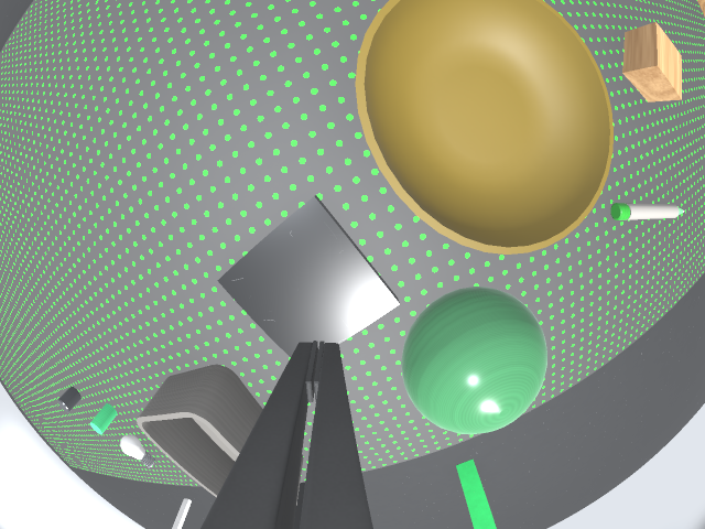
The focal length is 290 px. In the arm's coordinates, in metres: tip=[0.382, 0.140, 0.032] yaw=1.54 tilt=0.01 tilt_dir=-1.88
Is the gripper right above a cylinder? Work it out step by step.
Cylinder: pixel (69, 399)
Where the gripper would land: (326, 307)
Gap right in the image ≈ -0.273 m
Gap up in the image ≈ -0.125 m
Image right, in the arm's axes = (cos(yaw), sin(yaw)) = (cos(1.54), sin(1.54)) = (0.031, 1.000)
Image up, in the arm's axes = (-sin(yaw), cos(yaw)) = (-1.000, 0.031)
Move = gap right × image right + gap up × image up = -0.273 × (0.031, 1.000) + (-0.125) × (-1.000, 0.031) = (0.117, -0.277) m
Target = tip + move = (0.382, 0.140) + (0.117, -0.277) = (0.499, -0.137) m
Length of the move = √(0.117² + (-0.277)²) = 0.301 m
Lined up (within 0.02 m)? 0.301 ≥ 0.02, so no
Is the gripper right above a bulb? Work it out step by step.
Bulb: pixel (136, 450)
Where the gripper would land: (326, 307)
Gap right in the image ≈ -0.195 m
Gap up in the image ≈ -0.169 m
Image right, in the arm's axes = (cos(yaw), sin(yaw)) = (cos(1.54), sin(1.54)) = (0.031, 1.000)
Image up, in the arm's axes = (-sin(yaw), cos(yaw)) = (-1.000, 0.031)
Move = gap right × image right + gap up × image up = -0.195 × (0.031, 1.000) + (-0.169) × (-1.000, 0.031) = (0.163, -0.200) m
Target = tip + move = (0.382, 0.140) + (0.163, -0.200) = (0.545, -0.060) m
Length of the move = √(0.163² + (-0.200)²) = 0.258 m
Lined up (within 0.02 m)? 0.258 ≥ 0.02, so no
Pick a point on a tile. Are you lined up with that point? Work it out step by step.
Tile: pixel (308, 281)
Where the gripper would land: (326, 307)
Gap right in the image ≈ -0.008 m
Gap up in the image ≈ 0.014 m
Image right, in the arm's axes = (cos(yaw), sin(yaw)) = (cos(1.54), sin(1.54)) = (0.031, 1.000)
Image up, in the arm's axes = (-sin(yaw), cos(yaw)) = (-1.000, 0.031)
Move = gap right × image right + gap up × image up = -0.008 × (0.031, 1.000) + 0.014 × (-1.000, 0.031) = (-0.014, -0.008) m
Target = tip + move = (0.382, 0.140) + (-0.014, -0.008) = (0.368, 0.132) m
Length of the move = √((-0.014)² + (-0.008)²) = 0.016 m
Lined up (within 0.02 m)? 0.016 < 0.02, so yes
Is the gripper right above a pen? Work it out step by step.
Pen: pixel (643, 211)
Where the gripper would land: (326, 307)
Gap right in the image ≈ 0.198 m
Gap up in the image ≈ 0.063 m
Image right, in the arm's axes = (cos(yaw), sin(yaw)) = (cos(1.54), sin(1.54)) = (0.031, 1.000)
Image up, in the arm's axes = (-sin(yaw), cos(yaw)) = (-1.000, 0.031)
Move = gap right × image right + gap up × image up = 0.198 × (0.031, 1.000) + 0.063 × (-1.000, 0.031) = (-0.057, 0.200) m
Target = tip + move = (0.382, 0.140) + (-0.057, 0.200) = (0.325, 0.340) m
Length of the move = √((-0.057)² + 0.200²) = 0.208 m
Lined up (within 0.02 m)? 0.208 ≥ 0.02, so no
